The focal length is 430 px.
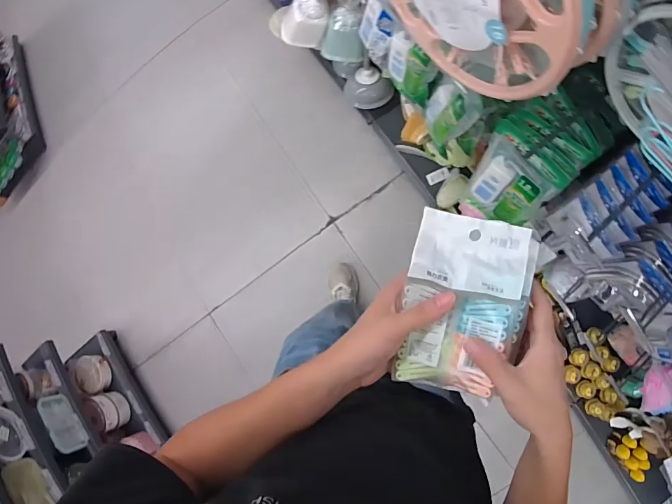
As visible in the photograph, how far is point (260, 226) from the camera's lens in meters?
1.700

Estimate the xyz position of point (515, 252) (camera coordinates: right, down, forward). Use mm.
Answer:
(153, 2, 345)

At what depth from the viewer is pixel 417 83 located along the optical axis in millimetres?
896

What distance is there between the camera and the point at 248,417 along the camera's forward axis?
38.3 centimetres

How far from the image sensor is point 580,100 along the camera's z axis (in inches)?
27.84

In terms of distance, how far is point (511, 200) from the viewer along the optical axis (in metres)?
0.792

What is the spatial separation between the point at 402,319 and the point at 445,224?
0.299 feet

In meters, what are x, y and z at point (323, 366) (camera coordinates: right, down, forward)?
(-0.012, 0.104, 0.382)

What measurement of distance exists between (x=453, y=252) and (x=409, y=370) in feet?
0.393

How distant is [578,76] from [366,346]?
0.737m

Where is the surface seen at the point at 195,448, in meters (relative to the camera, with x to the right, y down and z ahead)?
(-0.144, 0.199, 0.386)

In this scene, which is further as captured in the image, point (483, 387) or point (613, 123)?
point (613, 123)

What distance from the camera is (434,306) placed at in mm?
357

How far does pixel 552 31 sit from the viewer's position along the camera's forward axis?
0.374m

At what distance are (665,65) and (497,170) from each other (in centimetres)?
55.9

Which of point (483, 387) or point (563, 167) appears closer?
point (483, 387)

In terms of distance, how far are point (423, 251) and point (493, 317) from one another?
8.5 centimetres

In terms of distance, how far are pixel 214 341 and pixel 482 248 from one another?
144.3cm

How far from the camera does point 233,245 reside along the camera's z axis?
1.737 m

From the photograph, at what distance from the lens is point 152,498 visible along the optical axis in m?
0.254
